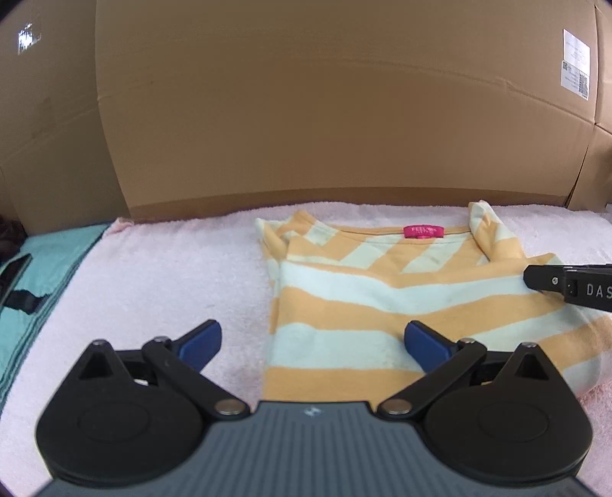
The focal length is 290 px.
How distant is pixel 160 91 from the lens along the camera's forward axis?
21.8cm

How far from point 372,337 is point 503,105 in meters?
0.31

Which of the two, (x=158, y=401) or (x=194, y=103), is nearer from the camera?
(x=158, y=401)

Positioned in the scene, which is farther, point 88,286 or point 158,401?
point 88,286

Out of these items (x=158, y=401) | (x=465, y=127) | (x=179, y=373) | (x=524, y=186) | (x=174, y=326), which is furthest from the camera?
(x=524, y=186)

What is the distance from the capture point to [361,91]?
0.794 ft

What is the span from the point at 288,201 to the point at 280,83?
0.13 meters

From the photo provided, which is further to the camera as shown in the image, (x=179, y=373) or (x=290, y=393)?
(x=290, y=393)

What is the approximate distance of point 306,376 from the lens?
11.8 cm

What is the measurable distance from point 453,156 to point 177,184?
317 mm

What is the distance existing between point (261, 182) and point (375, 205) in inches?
5.21

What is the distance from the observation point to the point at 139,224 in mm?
309

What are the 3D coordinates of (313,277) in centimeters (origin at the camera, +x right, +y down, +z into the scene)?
(-0.1, 1.3, 16.9)

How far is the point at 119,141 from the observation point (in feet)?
0.79

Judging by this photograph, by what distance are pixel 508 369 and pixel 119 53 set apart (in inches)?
14.50

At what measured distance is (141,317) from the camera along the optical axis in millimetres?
196

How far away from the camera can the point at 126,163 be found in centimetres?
25.9

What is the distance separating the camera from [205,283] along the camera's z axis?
0.750 ft

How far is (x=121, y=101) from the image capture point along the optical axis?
0.21 meters

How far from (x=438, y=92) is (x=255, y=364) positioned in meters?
0.30

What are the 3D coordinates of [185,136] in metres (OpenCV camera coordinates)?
(-0.132, -0.121, 0.253)

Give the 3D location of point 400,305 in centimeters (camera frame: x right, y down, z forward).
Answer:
(5.4, 3.2, 17.4)

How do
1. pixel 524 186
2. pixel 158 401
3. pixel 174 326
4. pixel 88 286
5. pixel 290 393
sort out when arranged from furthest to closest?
1. pixel 524 186
2. pixel 88 286
3. pixel 174 326
4. pixel 290 393
5. pixel 158 401
